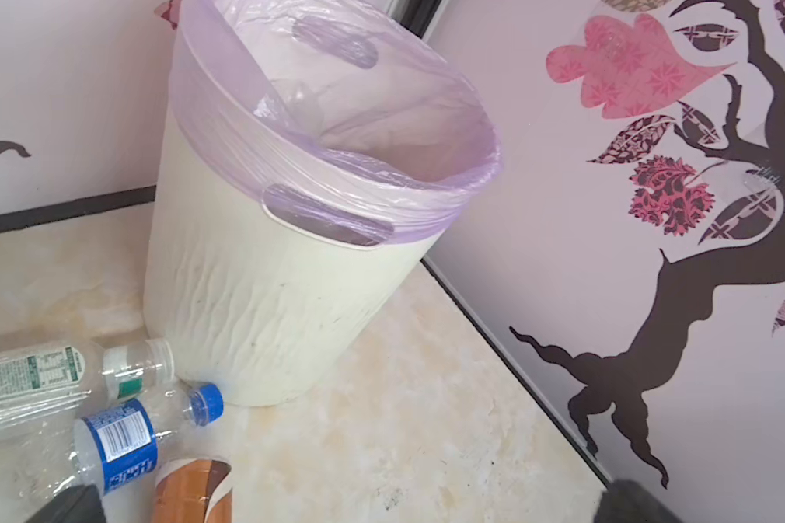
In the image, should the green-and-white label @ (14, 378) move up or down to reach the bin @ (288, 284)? up
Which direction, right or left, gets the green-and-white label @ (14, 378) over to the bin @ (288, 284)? right
